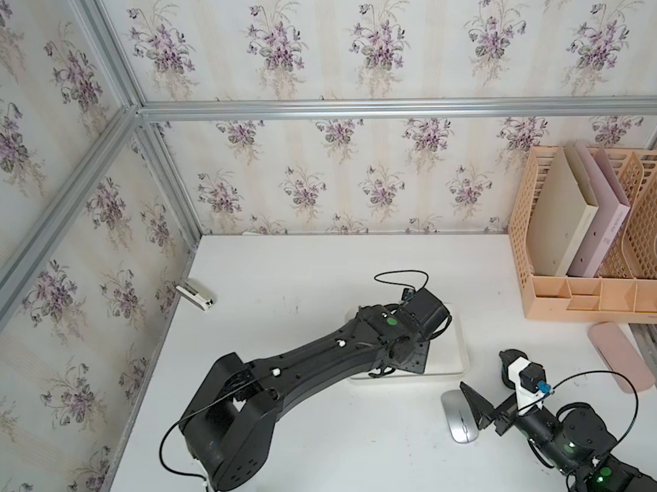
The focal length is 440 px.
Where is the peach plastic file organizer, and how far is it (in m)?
(632, 283), 1.015 m
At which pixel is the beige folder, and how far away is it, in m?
(561, 212), 1.018 m
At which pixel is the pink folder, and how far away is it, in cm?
(611, 214), 88.2 cm
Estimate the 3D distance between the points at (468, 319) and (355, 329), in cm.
51.5
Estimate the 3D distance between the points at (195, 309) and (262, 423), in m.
0.715
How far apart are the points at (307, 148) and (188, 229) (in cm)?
42.3
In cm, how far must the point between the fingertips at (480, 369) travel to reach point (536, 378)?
14.4
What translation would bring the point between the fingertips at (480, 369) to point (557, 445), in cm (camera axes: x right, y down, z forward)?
8.4, 8.2, -13.2
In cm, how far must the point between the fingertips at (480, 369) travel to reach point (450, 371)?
19.6
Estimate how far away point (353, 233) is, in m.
1.266
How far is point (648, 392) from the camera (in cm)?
92.9
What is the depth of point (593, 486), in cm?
62.6
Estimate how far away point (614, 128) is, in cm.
104.2
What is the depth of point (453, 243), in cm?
121.9
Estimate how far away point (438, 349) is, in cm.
98.5
